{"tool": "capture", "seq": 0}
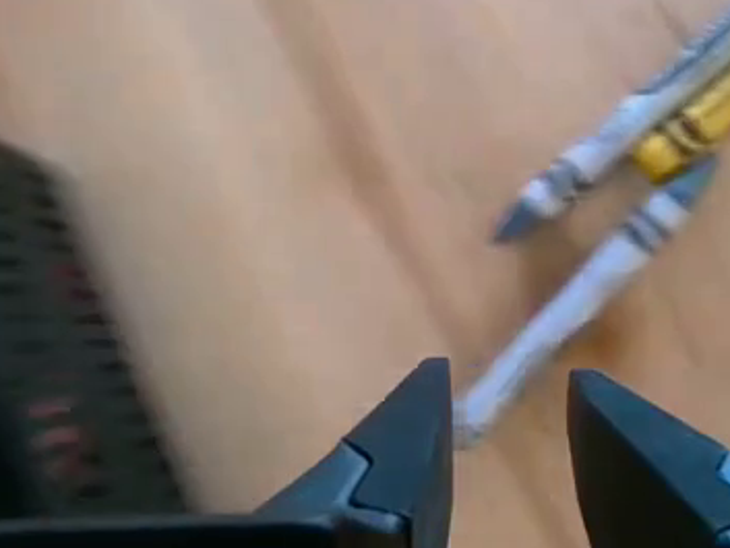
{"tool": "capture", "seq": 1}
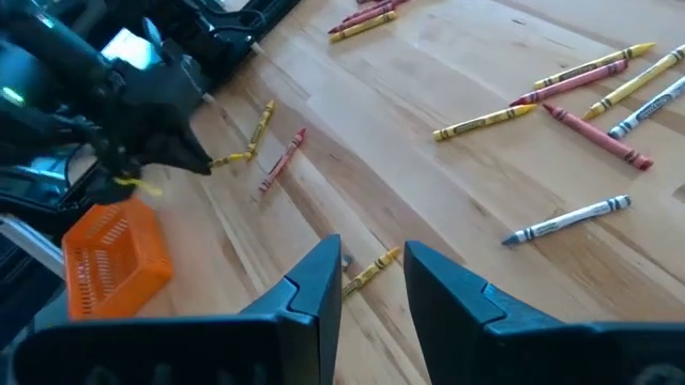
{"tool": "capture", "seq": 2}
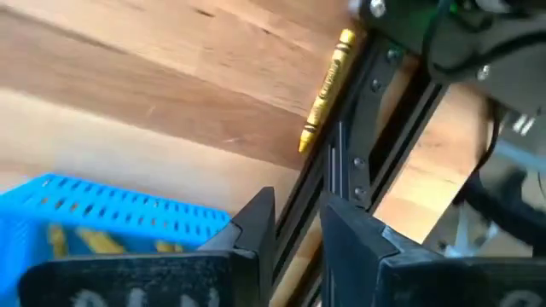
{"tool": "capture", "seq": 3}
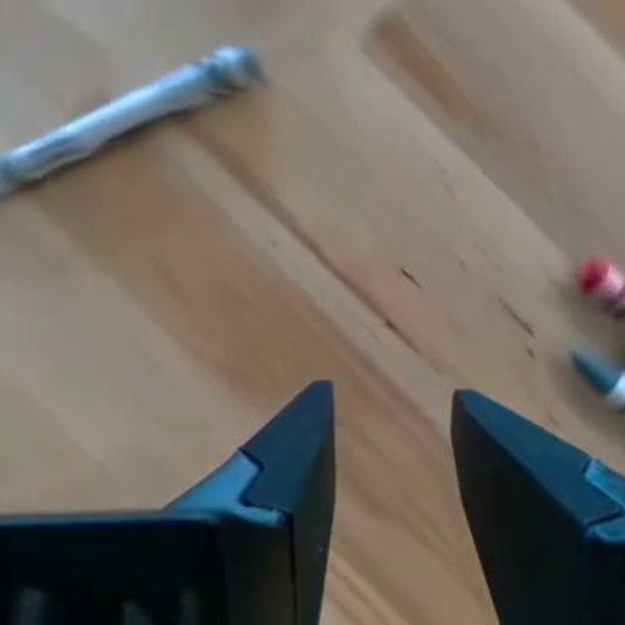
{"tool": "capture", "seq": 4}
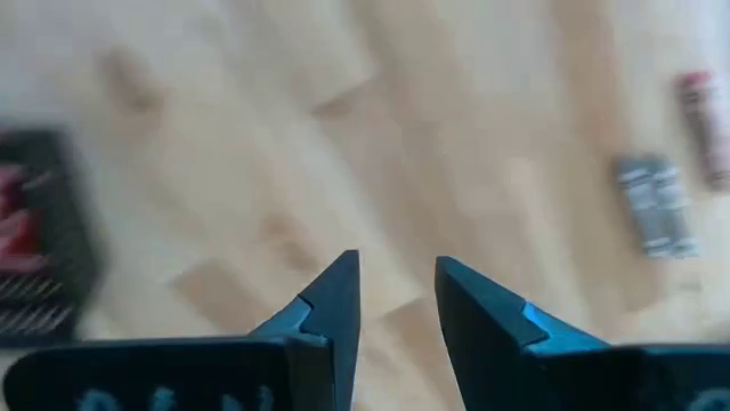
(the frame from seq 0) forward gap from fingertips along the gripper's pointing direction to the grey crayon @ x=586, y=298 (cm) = 3.6
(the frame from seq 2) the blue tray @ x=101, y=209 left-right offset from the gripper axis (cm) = left 11.7
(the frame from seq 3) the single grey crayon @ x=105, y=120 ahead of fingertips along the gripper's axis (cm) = 5.6
